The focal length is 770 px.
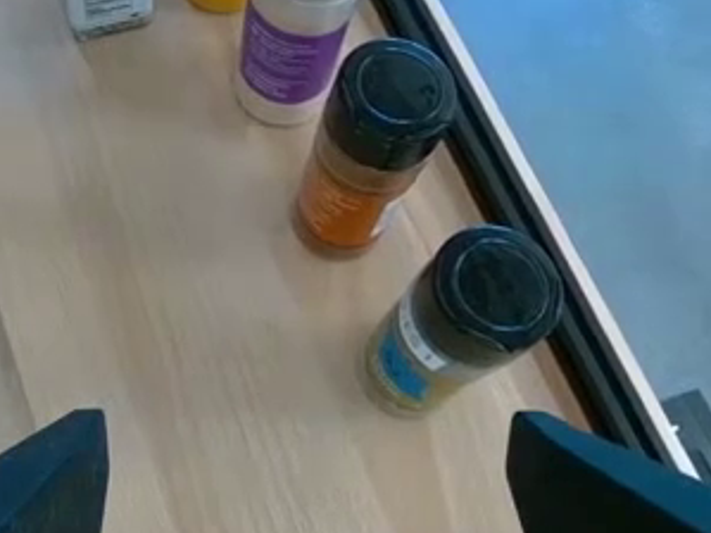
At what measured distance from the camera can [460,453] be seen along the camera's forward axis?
34.5cm

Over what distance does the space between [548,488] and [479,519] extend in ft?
0.830

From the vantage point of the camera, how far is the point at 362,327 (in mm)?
357

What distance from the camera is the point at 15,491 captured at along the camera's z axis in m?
0.073

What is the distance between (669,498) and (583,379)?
34.5 cm

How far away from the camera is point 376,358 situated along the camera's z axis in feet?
1.064

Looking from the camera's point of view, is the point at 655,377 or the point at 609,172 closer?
the point at 655,377

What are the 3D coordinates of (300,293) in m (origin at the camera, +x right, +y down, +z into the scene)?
(-0.026, 0.013, 0.356)

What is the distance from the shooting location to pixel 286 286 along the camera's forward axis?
1.167 ft

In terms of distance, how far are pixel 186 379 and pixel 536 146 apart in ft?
4.091

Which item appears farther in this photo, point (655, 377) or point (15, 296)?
point (655, 377)

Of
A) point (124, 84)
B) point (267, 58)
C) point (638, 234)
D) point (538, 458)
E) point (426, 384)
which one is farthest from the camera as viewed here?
point (638, 234)

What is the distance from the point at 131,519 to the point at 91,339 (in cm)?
8.0

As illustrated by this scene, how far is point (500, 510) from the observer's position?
0.339 m

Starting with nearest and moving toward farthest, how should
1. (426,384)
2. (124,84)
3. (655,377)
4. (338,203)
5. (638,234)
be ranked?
(426,384) → (338,203) → (124,84) → (655,377) → (638,234)

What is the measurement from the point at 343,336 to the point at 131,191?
0.120 metres

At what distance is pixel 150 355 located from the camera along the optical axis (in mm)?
328

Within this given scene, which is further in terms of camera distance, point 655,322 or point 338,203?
point 655,322

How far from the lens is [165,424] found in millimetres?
318

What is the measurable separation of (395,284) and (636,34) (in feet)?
4.789

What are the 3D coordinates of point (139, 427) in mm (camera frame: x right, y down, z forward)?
(-92, 68, 314)

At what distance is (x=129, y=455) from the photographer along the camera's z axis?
30.9 centimetres

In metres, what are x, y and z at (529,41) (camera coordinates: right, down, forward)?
(0.326, -0.431, 1.583)
